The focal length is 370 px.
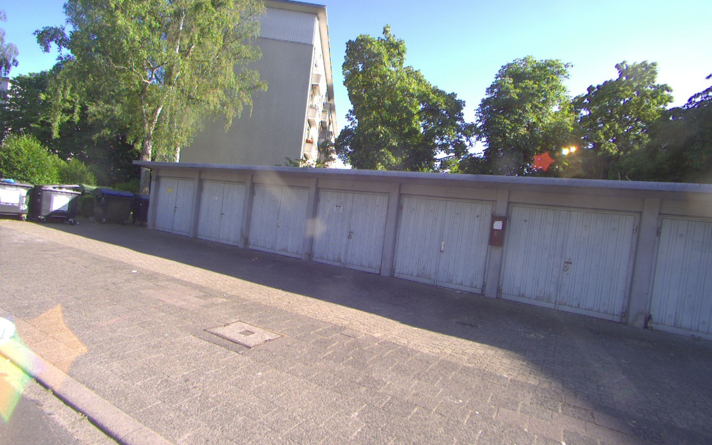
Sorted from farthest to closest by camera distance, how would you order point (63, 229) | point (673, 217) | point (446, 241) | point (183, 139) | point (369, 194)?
point (183, 139), point (63, 229), point (369, 194), point (446, 241), point (673, 217)

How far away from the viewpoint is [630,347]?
20.0 ft

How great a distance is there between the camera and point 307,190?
468 inches

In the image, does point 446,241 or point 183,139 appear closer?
point 446,241

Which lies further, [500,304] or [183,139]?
[183,139]

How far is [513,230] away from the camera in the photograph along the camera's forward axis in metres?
8.79

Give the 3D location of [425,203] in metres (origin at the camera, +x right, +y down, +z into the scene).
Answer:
(1.84, -0.76, 9.87)

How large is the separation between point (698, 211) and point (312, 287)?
777cm

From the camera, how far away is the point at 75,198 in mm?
13614

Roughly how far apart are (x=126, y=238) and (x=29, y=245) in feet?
12.2

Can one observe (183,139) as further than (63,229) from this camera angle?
Yes

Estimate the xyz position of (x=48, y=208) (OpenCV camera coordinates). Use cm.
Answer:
(-1095, -80, 1295)

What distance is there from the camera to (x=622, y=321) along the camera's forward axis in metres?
7.66

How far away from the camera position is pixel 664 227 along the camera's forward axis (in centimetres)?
743

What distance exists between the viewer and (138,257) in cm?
868

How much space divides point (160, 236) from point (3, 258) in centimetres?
678

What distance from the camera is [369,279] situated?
965cm

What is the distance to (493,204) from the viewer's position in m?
9.03

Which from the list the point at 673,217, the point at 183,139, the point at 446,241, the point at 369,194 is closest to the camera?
the point at 673,217

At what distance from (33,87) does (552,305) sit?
63.3 meters

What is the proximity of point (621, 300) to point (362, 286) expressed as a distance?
552cm

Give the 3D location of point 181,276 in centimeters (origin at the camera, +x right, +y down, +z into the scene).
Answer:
(-342, 82, 711)

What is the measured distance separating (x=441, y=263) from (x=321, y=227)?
13.1 feet
